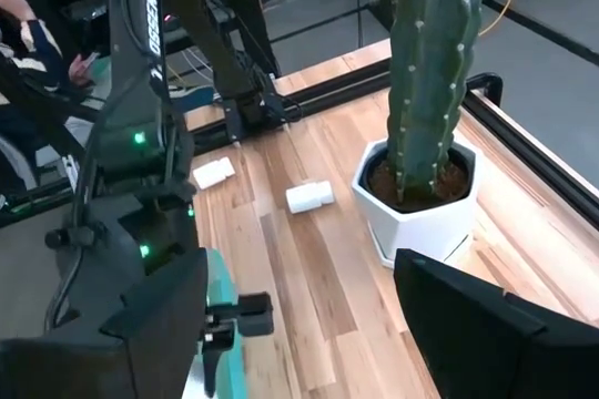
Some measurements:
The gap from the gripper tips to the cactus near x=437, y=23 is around 9.5 inches.
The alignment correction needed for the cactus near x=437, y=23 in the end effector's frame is 4.4 inches right and 3.4 inches up.
